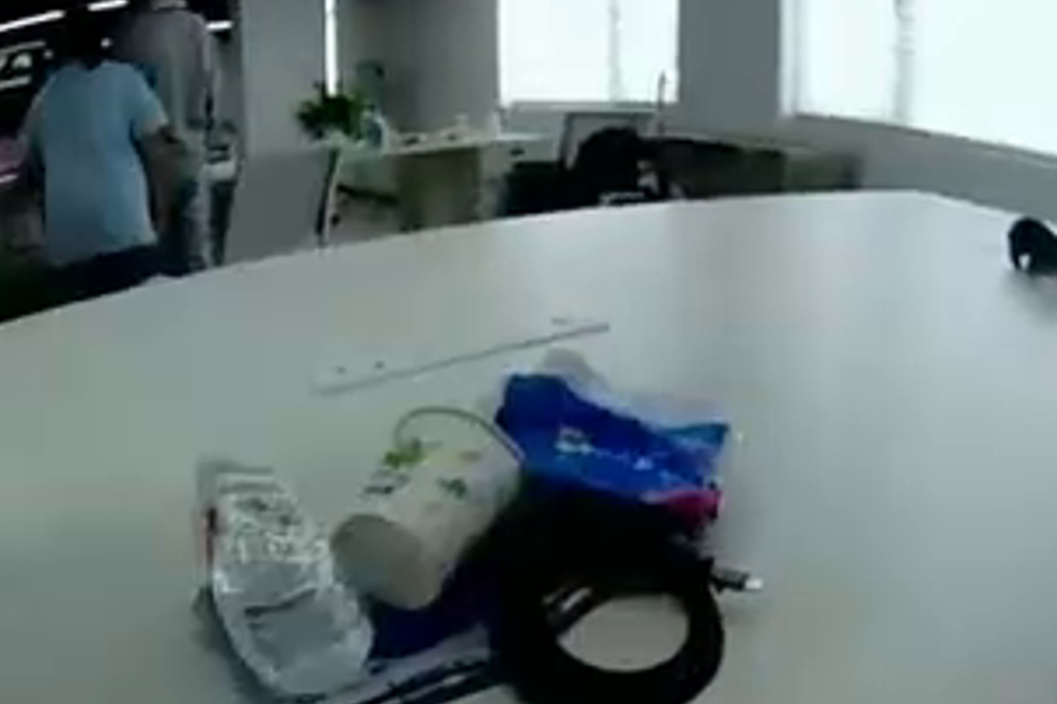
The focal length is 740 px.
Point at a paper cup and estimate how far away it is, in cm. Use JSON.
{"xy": [449, 474], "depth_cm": 32.8}
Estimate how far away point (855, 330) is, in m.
0.715
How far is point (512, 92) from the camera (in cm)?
450.7
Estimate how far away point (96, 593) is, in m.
0.342
